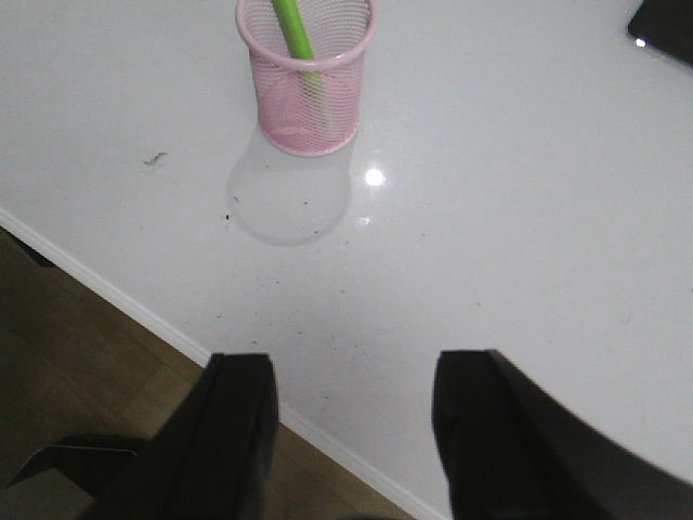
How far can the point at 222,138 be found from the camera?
414 mm

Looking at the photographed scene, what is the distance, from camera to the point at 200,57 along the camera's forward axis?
446mm

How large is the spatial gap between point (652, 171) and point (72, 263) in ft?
1.429

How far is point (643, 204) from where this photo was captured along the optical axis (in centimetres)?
40.8

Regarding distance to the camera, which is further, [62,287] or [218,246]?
[62,287]

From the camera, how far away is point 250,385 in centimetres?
9.8

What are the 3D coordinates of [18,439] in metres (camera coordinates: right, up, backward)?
(-0.597, -0.353, -0.990)

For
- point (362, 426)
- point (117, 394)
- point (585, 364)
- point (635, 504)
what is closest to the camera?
point (635, 504)

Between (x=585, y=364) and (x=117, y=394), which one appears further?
(x=117, y=394)

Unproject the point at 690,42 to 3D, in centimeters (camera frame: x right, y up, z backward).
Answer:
(31.0, 18.3, -47.9)

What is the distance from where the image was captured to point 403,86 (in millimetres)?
445

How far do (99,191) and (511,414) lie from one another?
0.368 meters

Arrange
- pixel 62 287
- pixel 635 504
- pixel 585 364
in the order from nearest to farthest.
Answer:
1. pixel 635 504
2. pixel 585 364
3. pixel 62 287

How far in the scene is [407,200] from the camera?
0.399 meters

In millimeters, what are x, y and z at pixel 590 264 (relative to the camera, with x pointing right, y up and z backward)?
(177, -12, -384)

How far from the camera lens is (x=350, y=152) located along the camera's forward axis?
41.5 centimetres

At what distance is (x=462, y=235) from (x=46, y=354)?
0.972 metres

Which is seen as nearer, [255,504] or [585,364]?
[255,504]

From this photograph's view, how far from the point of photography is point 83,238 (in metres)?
0.373

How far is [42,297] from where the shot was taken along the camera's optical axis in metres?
1.105

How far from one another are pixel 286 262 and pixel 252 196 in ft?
0.194

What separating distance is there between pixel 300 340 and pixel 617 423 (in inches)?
8.15

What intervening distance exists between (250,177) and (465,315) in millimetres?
186
